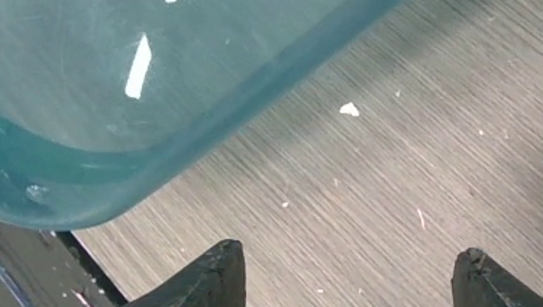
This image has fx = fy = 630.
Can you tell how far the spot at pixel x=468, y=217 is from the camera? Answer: 28.4 centimetres
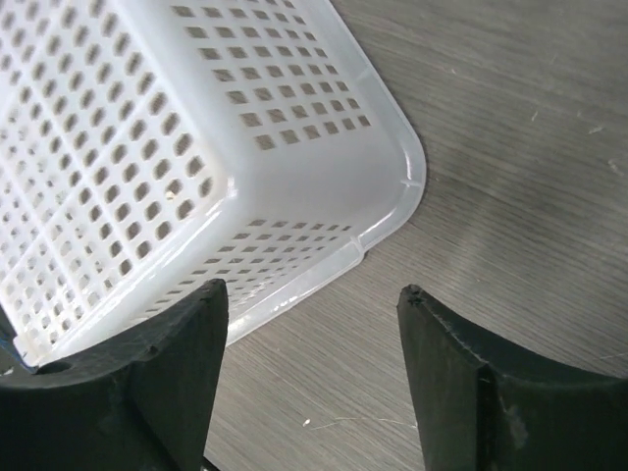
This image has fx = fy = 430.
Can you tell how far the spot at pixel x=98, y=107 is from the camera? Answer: 17.8 centimetres
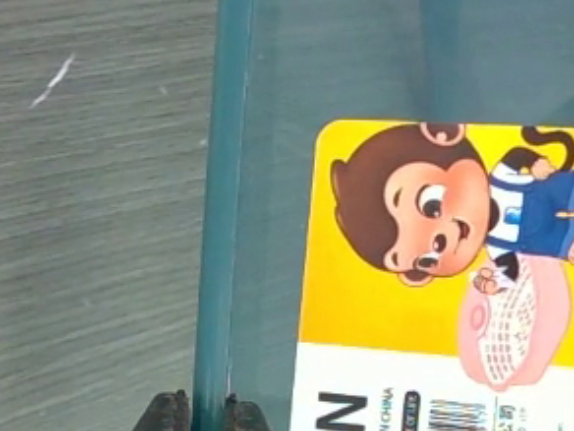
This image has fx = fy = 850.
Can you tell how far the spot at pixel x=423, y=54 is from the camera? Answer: 17.7 centimetres
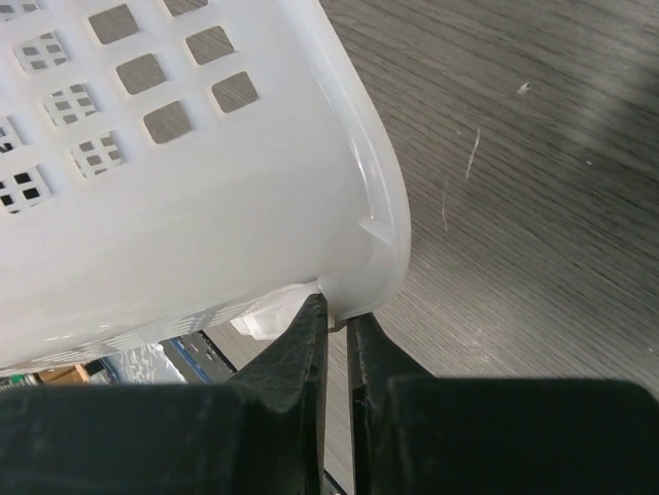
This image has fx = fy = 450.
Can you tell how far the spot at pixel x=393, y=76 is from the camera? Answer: 14.6 centimetres
